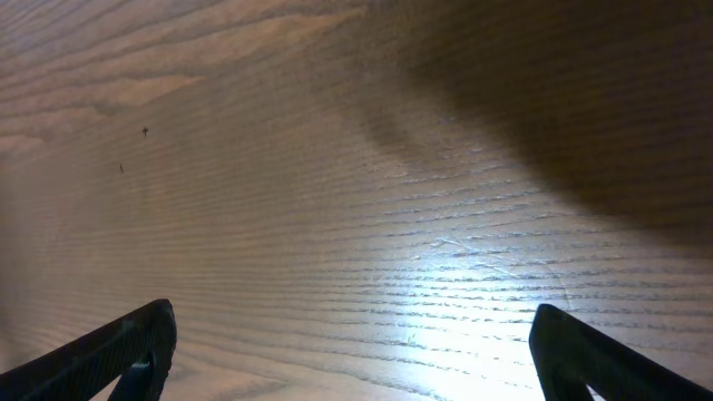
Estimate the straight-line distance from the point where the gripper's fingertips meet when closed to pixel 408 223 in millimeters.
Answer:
73

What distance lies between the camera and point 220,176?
0.674 feet

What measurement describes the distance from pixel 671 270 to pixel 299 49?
6.69 inches

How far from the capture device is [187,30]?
0.199 meters

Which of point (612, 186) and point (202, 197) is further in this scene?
point (202, 197)

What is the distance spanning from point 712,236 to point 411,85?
0.113 metres

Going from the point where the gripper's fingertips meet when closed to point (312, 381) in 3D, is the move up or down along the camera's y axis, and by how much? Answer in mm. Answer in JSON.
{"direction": "down", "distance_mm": 65}

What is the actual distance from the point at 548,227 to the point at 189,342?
0.228m

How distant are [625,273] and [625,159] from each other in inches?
1.57

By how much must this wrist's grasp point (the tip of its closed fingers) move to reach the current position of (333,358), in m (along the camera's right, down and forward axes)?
(-0.010, 0.049, 0.094)

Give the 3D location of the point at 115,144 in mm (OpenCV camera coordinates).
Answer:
(-162, -37, 244)

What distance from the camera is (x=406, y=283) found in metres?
0.164

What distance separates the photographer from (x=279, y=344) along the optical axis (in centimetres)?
20.5

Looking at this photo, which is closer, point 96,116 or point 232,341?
point 232,341

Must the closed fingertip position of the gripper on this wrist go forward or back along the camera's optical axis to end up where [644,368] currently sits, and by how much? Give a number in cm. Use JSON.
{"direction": "back", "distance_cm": 3.2}

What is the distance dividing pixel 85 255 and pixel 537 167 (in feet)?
1.059

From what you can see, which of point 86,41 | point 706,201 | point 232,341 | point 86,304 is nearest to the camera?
point 706,201

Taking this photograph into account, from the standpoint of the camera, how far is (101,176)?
0.843 ft

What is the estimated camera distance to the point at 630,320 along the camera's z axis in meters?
0.127

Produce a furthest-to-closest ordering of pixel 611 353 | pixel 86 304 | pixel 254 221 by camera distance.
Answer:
pixel 86 304 > pixel 254 221 > pixel 611 353

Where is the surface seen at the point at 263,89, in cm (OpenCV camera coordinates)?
(-4.5, -5.5, 18.3)

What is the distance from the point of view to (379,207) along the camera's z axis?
0.164 metres

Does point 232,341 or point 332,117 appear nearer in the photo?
point 332,117

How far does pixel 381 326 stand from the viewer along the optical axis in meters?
0.173

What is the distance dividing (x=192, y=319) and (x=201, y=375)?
0.133ft

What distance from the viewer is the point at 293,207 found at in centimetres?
18.6

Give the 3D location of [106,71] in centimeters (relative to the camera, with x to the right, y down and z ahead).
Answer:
(-16.3, -8.4, 23.7)
